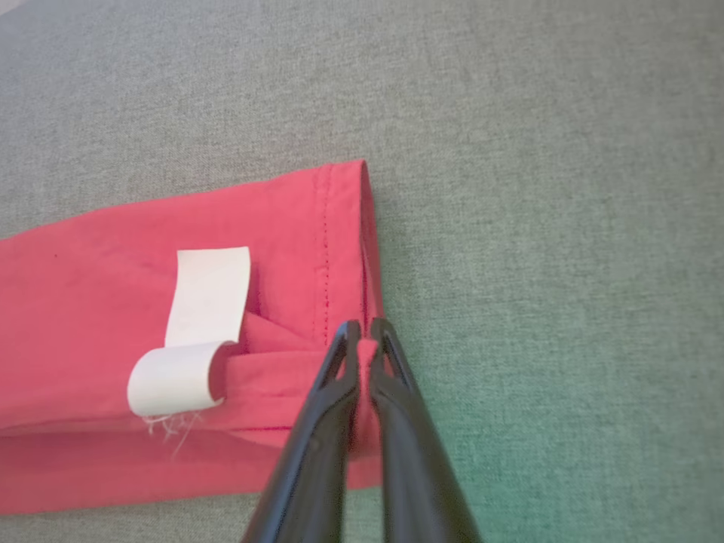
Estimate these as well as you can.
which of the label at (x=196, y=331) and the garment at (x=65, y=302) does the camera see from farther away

the garment

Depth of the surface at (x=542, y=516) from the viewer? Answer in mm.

114 millimetres

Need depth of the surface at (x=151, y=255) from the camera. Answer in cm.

14.9 centimetres

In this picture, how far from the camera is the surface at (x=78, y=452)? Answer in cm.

14.0 centimetres

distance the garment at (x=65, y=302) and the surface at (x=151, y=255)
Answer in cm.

4.2 centimetres

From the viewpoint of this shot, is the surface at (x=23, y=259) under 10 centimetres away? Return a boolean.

false

